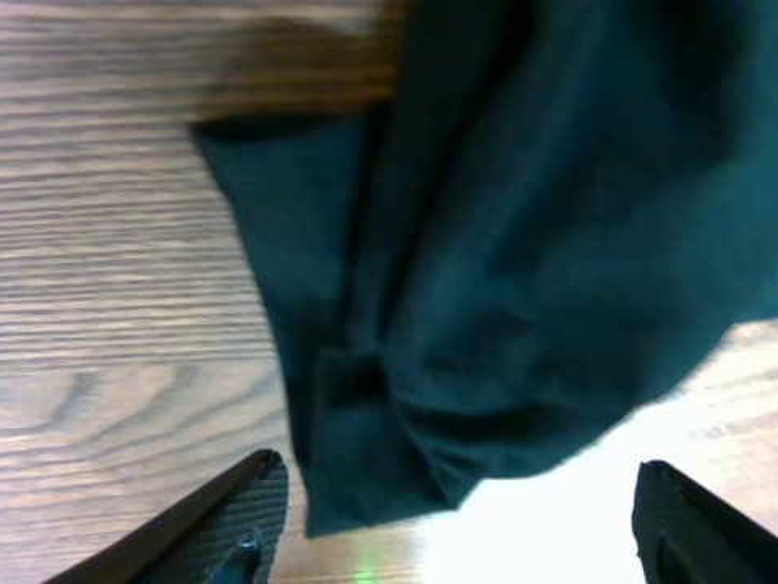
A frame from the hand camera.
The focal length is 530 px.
**Does the black fabric at pixel x=644, y=171 sit on the left-hand side of the gripper in this picture? Return a boolean.**
false

**Give me the range from the camera to the black fabric at pixel x=644, y=171. In centimetres, please.**
12.7 centimeters

**How much should the hand move up or down, in its own frame, to line up with the black fabric at pixel x=644, y=171? In centimetres, please.**
up: 4.3 centimeters

